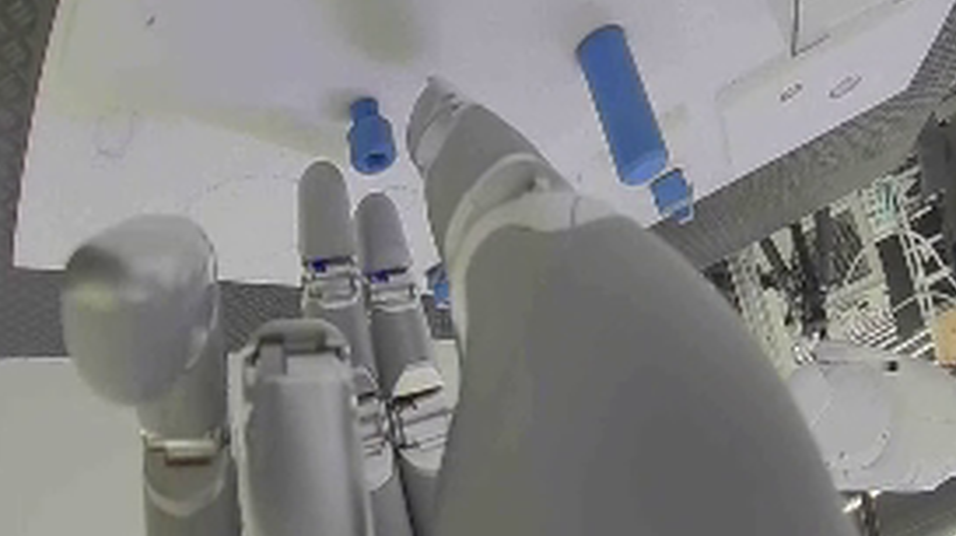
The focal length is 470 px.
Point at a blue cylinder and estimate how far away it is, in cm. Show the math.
Position in the image: (611, 68)
Edge pixels: (598, 33), (648, 178)
Apparent span = sqrt((648 - 598)^2 + (178 - 33)^2) = 153 px
Real span ≈ 4.0 cm
Distance from the camera = focal length * real span / apparent span = 470 * 4.0 / 153 = 12.3 cm
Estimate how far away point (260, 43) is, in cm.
10.4
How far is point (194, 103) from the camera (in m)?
0.112
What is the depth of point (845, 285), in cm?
205.1
